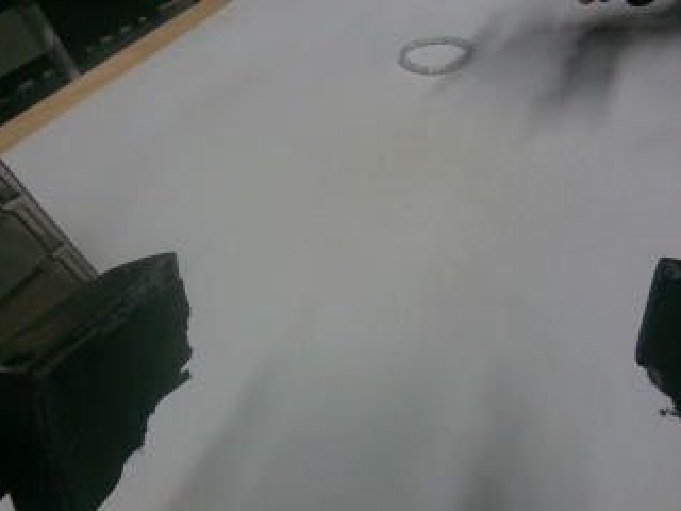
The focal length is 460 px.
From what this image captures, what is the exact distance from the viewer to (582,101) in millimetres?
324

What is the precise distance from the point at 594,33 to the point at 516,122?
0.160 metres

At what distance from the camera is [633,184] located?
0.852 ft

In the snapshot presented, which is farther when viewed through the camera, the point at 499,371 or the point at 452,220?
the point at 452,220

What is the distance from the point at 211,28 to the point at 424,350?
1.536ft

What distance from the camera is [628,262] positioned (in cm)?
22.4

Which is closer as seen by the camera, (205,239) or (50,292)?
(50,292)

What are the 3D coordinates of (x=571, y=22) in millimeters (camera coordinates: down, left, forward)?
(-215, -214, 411)

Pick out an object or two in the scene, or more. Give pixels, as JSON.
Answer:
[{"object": "bracelet", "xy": [437, 56]}]

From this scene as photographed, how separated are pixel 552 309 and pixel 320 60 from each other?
322 millimetres

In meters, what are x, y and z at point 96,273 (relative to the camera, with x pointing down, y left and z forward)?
(0.010, 0.138, 0.268)

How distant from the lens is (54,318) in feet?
0.231

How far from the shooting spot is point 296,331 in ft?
0.755

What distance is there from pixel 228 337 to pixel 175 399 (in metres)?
0.037

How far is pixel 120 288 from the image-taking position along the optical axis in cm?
7.8

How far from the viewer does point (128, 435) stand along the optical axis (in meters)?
0.073

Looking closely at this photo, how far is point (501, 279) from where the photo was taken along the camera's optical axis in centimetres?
23.0
